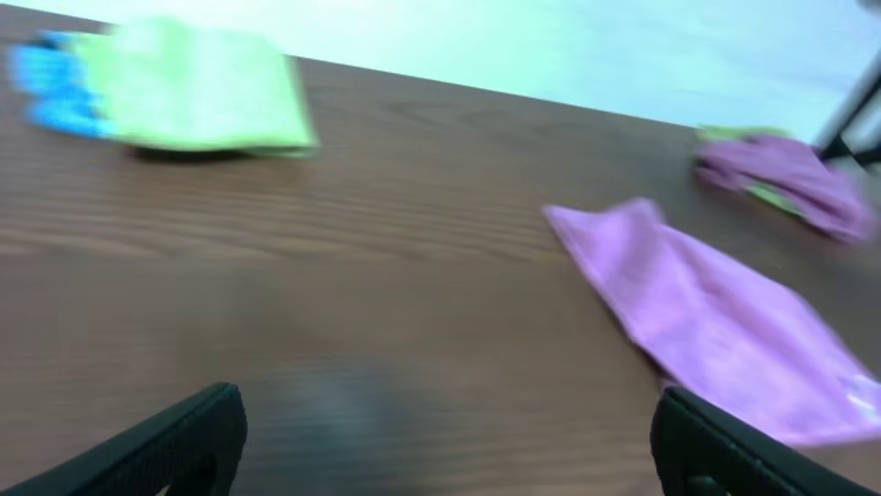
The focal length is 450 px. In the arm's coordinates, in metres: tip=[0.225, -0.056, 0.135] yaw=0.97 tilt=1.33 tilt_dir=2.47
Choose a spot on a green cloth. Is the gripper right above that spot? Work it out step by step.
Green cloth: at (197, 87)
Where the gripper would land: below the image
Gap right in the image ≈ -0.170 m
Gap up in the image ≈ 0.286 m
Image right, in the arm's axes = (cos(yaw), sin(yaw)) = (cos(0.97), sin(0.97)) = (0.565, 0.825)
Image up, in the arm's axes = (-sin(yaw), cos(yaw)) = (-0.825, 0.565)
Move = gap right · image right + gap up · image up = -0.170 · (0.565, 0.825) + 0.286 · (-0.825, 0.565) = (-0.332, 0.021) m
Goal = tip + move = (0.225, -0.056) + (-0.332, 0.021) = (-0.107, -0.035) m
Distance to move = √((-0.332)² + 0.021²) = 0.333 m
Lined up (within 0.02 m)? 0.333 ≥ 0.02, so no
